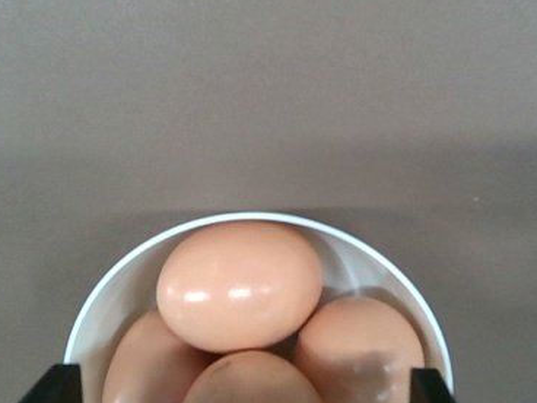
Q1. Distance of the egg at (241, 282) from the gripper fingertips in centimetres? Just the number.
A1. 2.9

